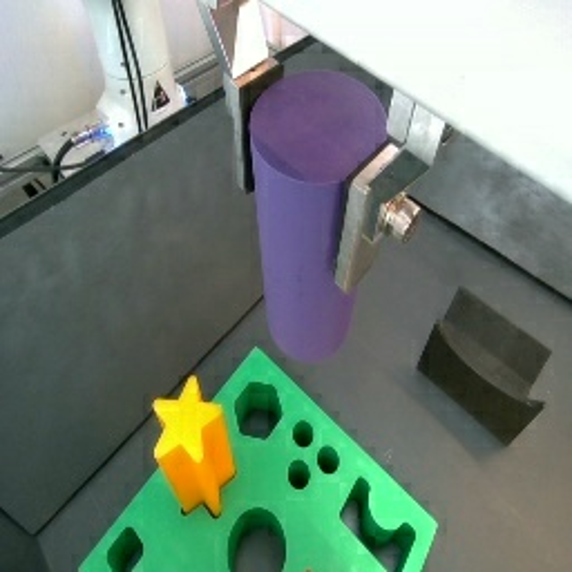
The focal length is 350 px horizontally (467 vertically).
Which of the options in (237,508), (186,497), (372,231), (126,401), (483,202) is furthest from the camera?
(483,202)

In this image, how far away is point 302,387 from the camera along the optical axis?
1.460 ft

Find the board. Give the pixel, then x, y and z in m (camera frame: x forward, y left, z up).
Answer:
(313, 503), at (0.329, -0.033, -0.153)

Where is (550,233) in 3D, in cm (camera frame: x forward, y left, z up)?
(51.9, -40.7, 6.2)

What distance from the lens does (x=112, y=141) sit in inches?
24.36

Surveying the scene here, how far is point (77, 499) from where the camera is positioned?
37.7 cm

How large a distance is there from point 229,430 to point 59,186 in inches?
11.04

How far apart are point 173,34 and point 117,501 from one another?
0.866 metres

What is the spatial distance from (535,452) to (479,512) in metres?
0.096

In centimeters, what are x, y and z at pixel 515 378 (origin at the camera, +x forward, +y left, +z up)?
(44.2, -30.1, -8.6)

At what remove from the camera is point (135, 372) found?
1.355 feet

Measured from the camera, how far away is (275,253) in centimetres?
14.6

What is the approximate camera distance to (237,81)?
132mm

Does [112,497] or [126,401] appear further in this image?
[126,401]

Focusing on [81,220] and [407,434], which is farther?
[407,434]

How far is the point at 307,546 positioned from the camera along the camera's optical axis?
0.311 m

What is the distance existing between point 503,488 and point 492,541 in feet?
0.160

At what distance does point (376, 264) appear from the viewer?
549 mm
